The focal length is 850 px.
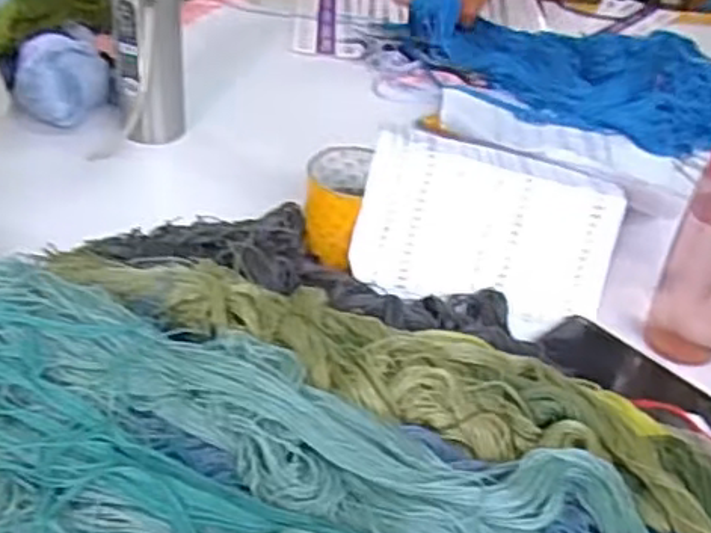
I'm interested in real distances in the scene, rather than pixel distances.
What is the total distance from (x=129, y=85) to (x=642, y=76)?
23.31 inches

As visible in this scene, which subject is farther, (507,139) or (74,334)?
(507,139)

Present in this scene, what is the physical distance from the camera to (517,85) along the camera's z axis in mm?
1017

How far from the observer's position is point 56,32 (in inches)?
35.76

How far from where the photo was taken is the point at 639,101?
99.1 centimetres

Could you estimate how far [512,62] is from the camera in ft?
3.399

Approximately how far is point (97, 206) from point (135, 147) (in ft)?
0.316

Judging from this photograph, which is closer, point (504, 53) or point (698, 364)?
point (698, 364)

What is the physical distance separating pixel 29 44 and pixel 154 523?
60.9cm

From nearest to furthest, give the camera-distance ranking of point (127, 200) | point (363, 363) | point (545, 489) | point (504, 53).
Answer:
1. point (545, 489)
2. point (363, 363)
3. point (127, 200)
4. point (504, 53)

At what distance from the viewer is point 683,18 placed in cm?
131.1

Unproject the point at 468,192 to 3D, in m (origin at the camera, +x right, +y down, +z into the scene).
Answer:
(0.090, -0.058, 0.683)

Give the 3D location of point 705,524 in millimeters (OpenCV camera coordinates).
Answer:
(184, 136, 438)

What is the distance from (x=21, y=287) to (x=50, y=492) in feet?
0.416

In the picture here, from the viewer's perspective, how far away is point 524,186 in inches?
26.90

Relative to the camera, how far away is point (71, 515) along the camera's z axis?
40.3cm

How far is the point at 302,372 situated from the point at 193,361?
60 mm

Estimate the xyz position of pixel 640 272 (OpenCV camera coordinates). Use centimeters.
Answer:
(25.8, 0.6, 77.0)

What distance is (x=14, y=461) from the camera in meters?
0.405

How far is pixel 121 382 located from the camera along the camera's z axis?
0.454 m

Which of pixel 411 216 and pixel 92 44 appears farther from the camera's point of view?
pixel 92 44

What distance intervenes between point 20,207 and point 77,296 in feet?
0.994

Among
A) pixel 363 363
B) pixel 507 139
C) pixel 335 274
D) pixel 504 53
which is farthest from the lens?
pixel 504 53
